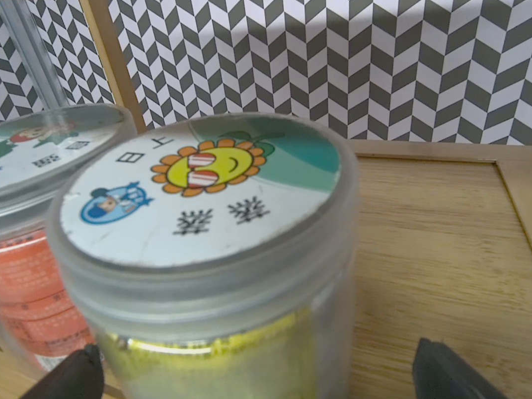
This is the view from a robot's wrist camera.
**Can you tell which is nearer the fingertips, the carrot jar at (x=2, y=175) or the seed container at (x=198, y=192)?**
the seed container

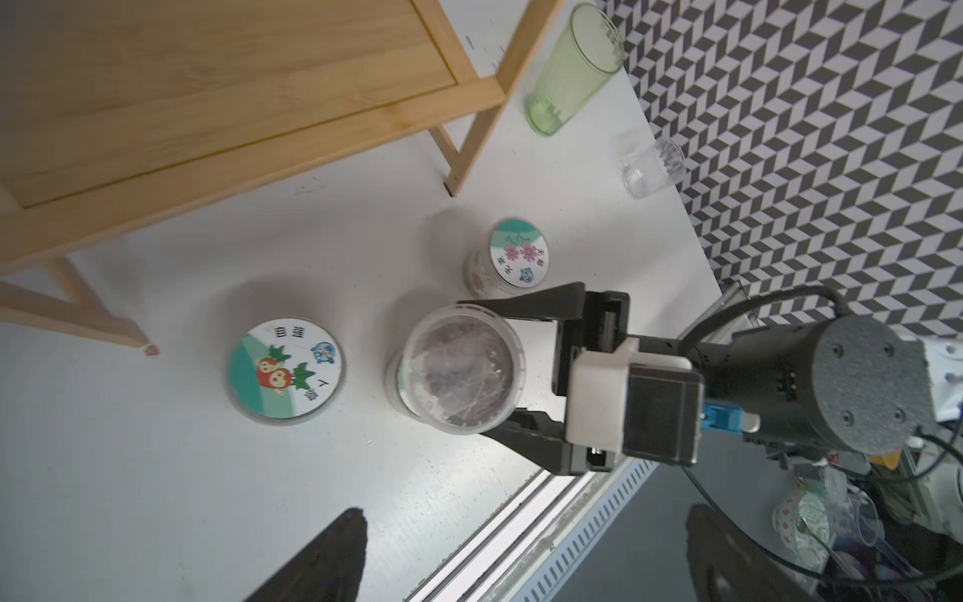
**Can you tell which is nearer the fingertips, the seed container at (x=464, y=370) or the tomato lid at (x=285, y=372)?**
the seed container

